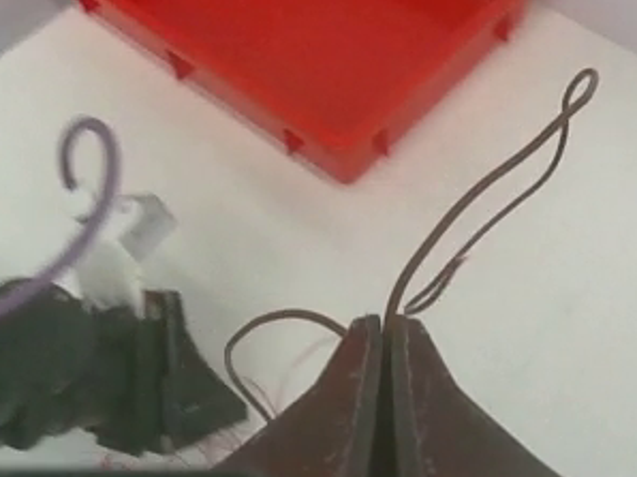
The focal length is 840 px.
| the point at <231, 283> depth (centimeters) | 68.8 |
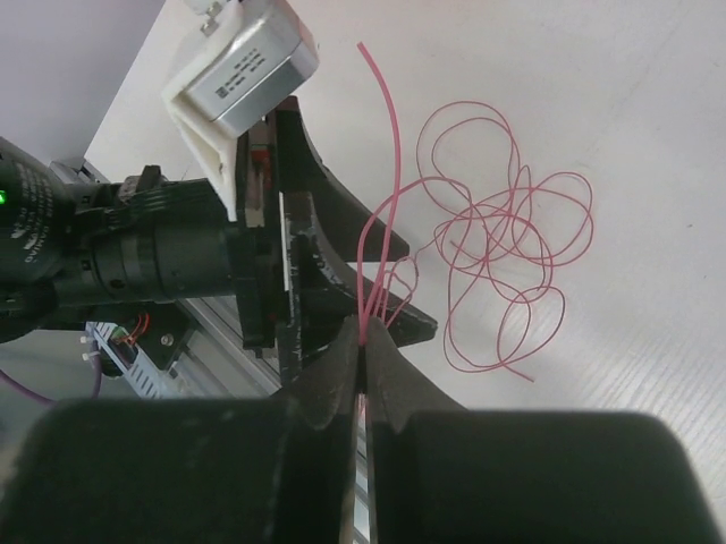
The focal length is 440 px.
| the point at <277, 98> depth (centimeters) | 15.0 |
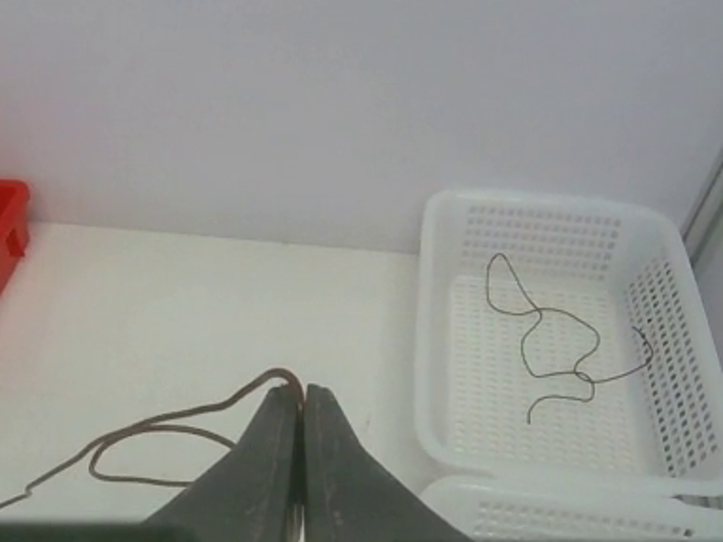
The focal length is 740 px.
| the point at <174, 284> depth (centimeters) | 85.5 |
